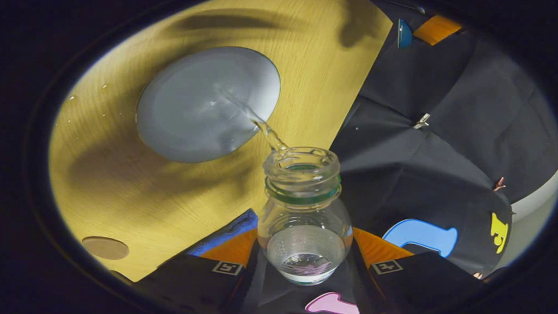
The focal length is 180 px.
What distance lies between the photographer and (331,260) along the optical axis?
3.50 inches

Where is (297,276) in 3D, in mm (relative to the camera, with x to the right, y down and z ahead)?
(10, 91, 94)

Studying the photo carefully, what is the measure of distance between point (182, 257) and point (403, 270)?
11.8cm

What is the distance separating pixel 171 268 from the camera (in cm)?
6.1

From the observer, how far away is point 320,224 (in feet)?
0.29

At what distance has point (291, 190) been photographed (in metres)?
0.08

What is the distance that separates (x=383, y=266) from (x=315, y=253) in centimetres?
4.1

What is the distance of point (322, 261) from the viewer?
88 millimetres

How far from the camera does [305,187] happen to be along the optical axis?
83 millimetres

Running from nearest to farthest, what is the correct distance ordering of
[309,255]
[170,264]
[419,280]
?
[419,280]
[170,264]
[309,255]

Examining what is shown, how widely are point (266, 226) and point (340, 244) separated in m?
0.05

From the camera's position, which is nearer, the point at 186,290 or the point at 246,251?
the point at 186,290

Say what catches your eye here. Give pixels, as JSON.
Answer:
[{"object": "cup", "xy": [196, 106]}]

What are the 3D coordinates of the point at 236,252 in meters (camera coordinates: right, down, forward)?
(-0.029, 0.066, 0.095)

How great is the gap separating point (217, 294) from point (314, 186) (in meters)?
0.07

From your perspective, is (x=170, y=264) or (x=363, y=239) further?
(x=363, y=239)

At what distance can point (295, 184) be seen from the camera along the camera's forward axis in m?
0.08

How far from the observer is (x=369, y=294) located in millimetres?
51
